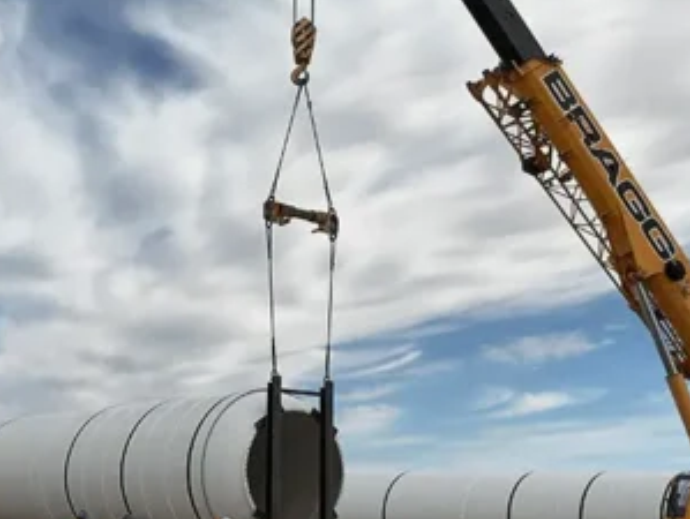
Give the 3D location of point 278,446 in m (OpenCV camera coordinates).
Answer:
(-1.13, 3.14, 21.09)

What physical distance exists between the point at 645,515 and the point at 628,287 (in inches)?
325

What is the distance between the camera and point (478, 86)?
75.5 feet

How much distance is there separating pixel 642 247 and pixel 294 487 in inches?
287

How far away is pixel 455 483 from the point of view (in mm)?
33606

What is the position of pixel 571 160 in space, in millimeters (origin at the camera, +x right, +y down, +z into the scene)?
(3915, -1732, 22219)

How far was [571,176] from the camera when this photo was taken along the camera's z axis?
22717 mm

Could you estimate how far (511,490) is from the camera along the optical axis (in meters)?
31.8

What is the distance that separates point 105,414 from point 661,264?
1176 cm

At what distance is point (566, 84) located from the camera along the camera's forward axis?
22300 millimetres

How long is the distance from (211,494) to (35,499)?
7.13m

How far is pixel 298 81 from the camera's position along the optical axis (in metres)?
21.0

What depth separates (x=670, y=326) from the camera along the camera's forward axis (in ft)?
73.6

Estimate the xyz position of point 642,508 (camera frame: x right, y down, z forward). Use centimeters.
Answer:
(659, 554, 2869)

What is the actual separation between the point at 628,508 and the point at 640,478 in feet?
3.39

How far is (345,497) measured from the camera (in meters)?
36.4

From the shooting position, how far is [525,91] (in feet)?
73.2

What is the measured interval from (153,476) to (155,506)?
543mm
